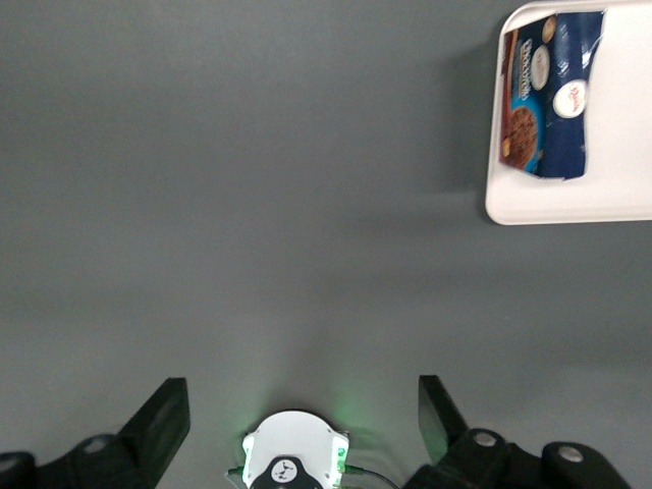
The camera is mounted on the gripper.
Query: Estimate how far the box at column 549, row 92 sits to the left or right of the gripper tips.
A) right by 232 mm
B) left by 232 mm
Result: A
Query: Along the gripper's forward direction, how far do the fingertips have left to the box at column 549, row 92?
A) 255 mm
B) 1615 mm
C) 472 mm
D) 873 mm
Result: A
Query: you need to point at the box at column 549, row 92 - up or down in your camera picture?
A) down
B) up
Result: B
